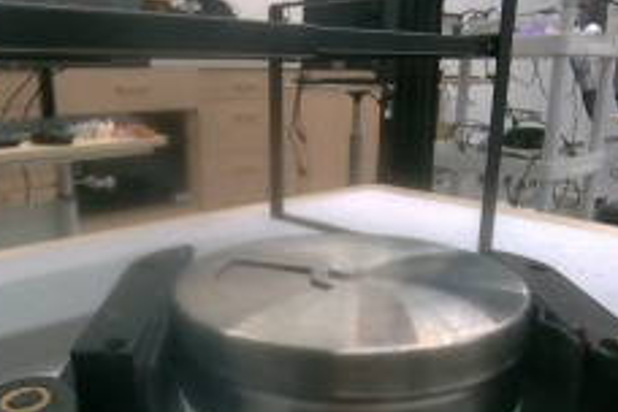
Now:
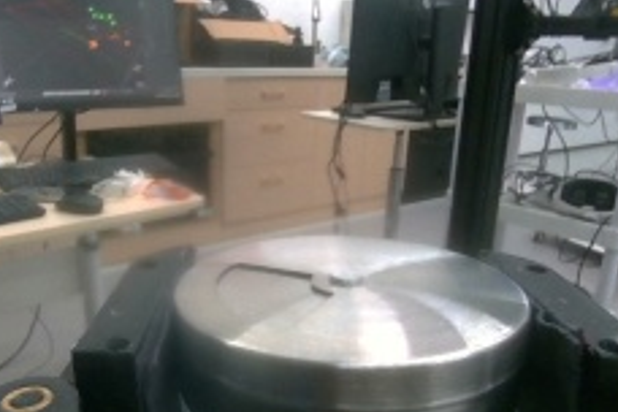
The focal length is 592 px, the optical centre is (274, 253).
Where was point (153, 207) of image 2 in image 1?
[119, 142]
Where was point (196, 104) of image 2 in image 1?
[171, 92]
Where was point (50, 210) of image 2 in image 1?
[25, 141]
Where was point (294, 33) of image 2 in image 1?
hidden
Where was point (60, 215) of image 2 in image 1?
[34, 145]
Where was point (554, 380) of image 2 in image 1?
on the gripper
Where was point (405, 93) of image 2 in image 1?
[358, 61]
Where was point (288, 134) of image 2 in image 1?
[261, 122]
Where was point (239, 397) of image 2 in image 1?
on the gripper
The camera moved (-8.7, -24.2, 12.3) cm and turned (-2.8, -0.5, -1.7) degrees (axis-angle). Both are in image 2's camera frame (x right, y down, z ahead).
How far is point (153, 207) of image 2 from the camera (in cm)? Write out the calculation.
Same point in image 1: (119, 142)
Lens distortion: small
With the camera's turn undone = (119, 142) rotated by (2.8, 0.5, 1.7) degrees = (127, 108)
Parallax in y = 108 - 207 = -99 px
Pixels from centre = 108 - 253 = -145 px
Depth = (focal length * move down - pixels from centre * move ahead) / parallax = (592 * (-24.2) - (-145) * 12.3) / (-99) = (-14326.4 - (-1783.5)) / (-99) = -12542.9 / (-99) = 126.7 cm
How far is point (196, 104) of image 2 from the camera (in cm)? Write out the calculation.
Same point in image 1: (171, 92)
Lens distortion: small
With the camera's turn undone = (171, 92) rotated by (2.8, 0.5, 1.7) degrees = (180, 58)
Parallax in y = 58 - 104 = -46 px
Pixels from centre = 58 - 253 = -195 px
Depth = (focal length * move down - pixels from centre * move ahead) / parallax = (592 * (-24.2) - (-195) * 12.3) / (-46) = (-14326.4 - (-2398.5)) / (-46) = -11927.9 / (-46) = 259.3 cm
